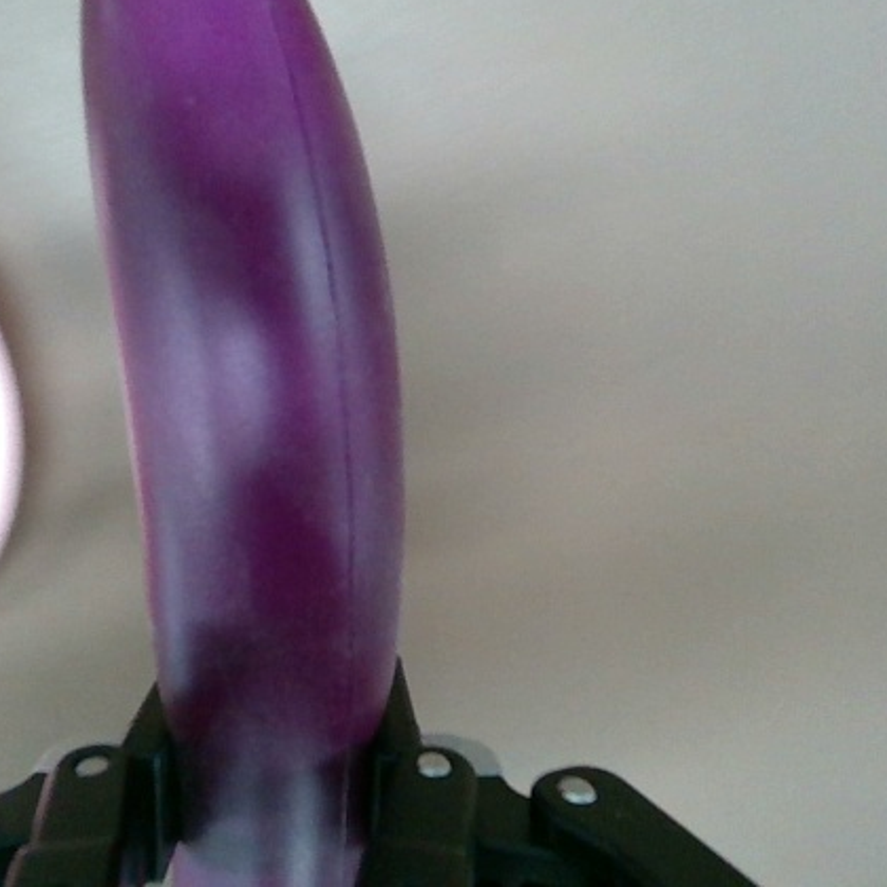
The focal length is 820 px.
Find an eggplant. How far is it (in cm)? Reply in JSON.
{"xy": [231, 180], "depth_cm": 8.5}
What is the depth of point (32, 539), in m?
0.278
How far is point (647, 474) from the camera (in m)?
0.299
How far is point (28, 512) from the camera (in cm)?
27.5
